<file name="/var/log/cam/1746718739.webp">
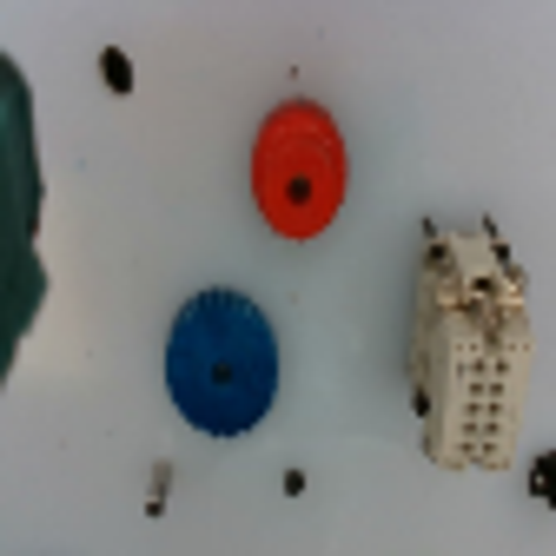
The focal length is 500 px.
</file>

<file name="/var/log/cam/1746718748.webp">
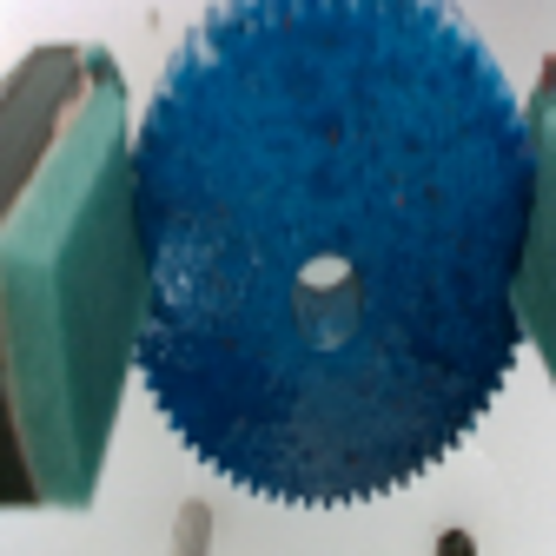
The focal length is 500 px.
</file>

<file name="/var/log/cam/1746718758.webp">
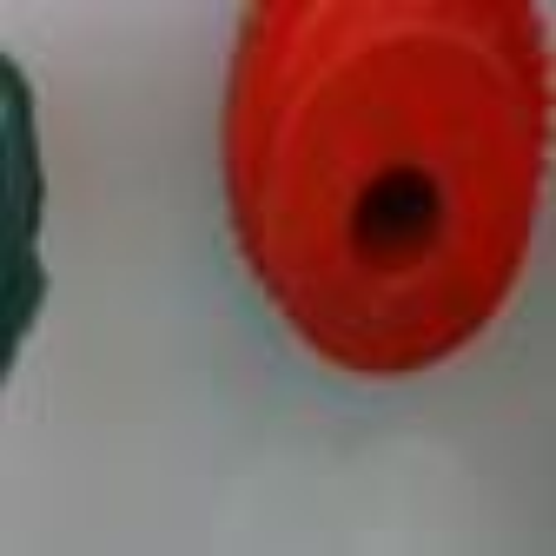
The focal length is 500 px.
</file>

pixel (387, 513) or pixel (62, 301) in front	pixel (62, 301)
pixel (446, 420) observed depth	253 millimeters
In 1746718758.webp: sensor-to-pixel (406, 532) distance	264 millimeters
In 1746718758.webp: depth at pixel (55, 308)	215 millimeters
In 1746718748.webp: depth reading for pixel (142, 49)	245 millimeters
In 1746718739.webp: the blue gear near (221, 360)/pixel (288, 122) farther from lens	the blue gear near (221, 360)
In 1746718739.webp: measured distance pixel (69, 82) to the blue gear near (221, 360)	160 millimeters
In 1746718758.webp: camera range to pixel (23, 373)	223 millimeters
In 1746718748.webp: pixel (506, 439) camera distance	287 millimeters
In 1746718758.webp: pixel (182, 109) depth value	196 millimeters
